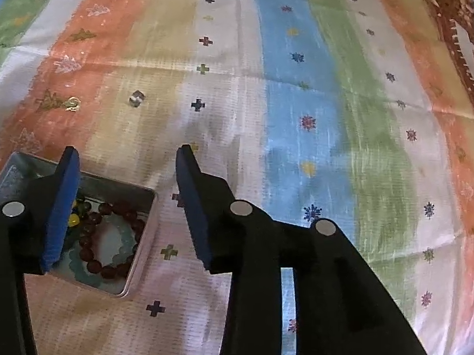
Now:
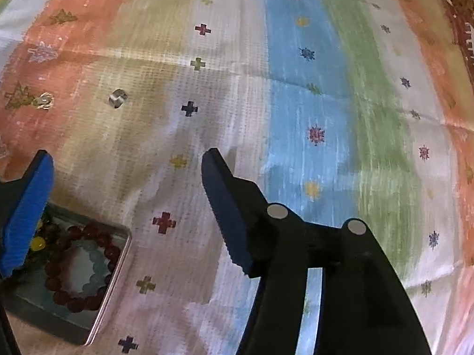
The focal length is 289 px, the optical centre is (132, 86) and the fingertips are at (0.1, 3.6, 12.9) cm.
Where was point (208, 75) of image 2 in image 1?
[212, 78]
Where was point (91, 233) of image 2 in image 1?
[119, 209]
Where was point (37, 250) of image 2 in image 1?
[72, 226]
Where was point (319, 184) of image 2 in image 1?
[315, 164]
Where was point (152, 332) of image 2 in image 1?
[177, 294]
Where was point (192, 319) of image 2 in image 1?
[212, 280]
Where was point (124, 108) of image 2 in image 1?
[142, 108]
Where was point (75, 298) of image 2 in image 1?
[106, 267]
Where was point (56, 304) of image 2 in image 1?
[90, 273]
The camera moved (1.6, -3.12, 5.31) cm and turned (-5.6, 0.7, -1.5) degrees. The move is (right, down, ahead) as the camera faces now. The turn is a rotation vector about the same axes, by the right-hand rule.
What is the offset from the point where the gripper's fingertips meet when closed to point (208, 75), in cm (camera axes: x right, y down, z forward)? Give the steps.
Match in image 1: (212, 78)
Lens distortion: small
Corrected for the turn = (212, 78) rotated by (5.6, -0.7, 1.5) degrees = (209, 52)
Shift in y = 52 - 75 = -23 px
Pixels from centre = 52 - 86 = -34 px
Depth = (focal length × move down - pixels from centre × move ahead) / shift = (289 × (-3.12) - (-34) × 5.31) / (-23) = (-901.68 - (-180.54)) / (-23) = -721.14 / (-23) = 31.4 cm
Right of the camera ≈ 8.5 cm
Down from the camera ≈ -1.2 cm
From the fingertips = (right, down, depth) - fingertips = (8.5, -1.2, 31.4) - (0.1, 3.6, 12.9) = (8.4, -4.8, 18.5) cm
Between the fingers? no
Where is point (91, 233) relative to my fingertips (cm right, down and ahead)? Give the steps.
Match in image 1: (119, 209)
Lens distortion: too large to triangulate
Depth by eye ≈ 22.0 cm
Right of the camera ≈ -3.5 cm
Down from the camera ≈ 12.4 cm
From the fingertips = (right, down, depth) - fingertips = (-3.5, 12.4, 22.0) - (0.1, 3.6, 12.9) = (-3.6, 8.8, 9.1) cm
Between the fingers? no
